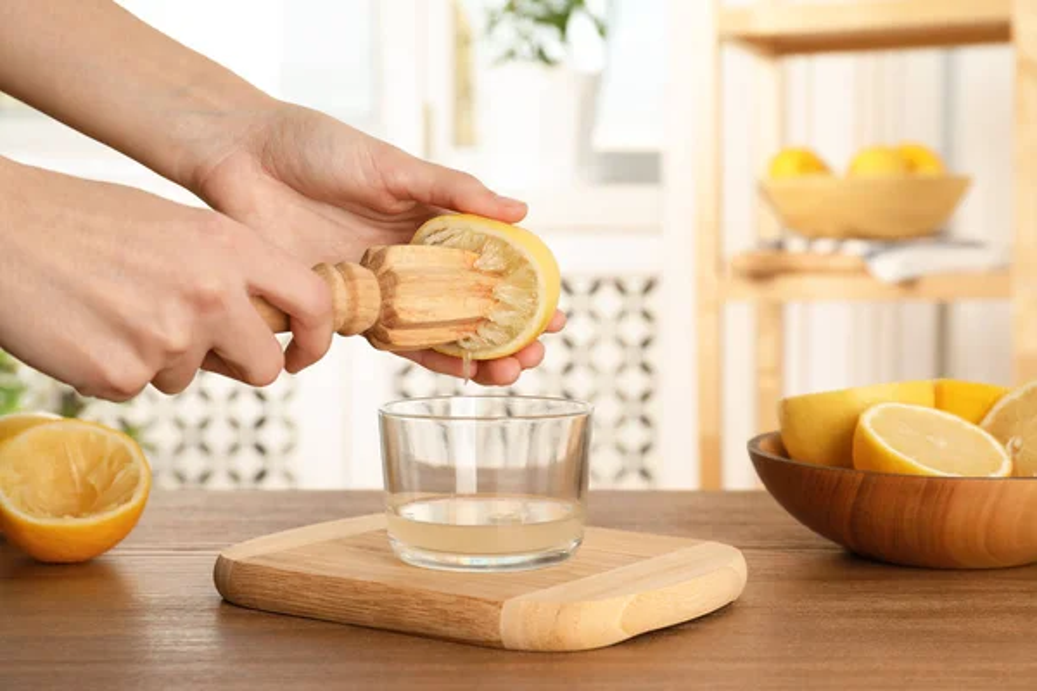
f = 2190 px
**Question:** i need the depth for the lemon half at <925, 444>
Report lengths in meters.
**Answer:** The depth is 1.027 m.

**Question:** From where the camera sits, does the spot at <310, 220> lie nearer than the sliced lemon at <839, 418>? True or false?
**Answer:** false

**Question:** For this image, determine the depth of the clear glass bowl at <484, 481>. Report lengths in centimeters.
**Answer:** Depth: 93.9 cm.

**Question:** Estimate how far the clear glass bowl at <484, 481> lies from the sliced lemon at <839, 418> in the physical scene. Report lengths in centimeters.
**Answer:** 20.3 cm

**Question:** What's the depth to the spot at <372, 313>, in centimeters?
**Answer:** The depth is 98.5 cm.

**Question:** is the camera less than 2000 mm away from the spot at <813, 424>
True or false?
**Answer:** true

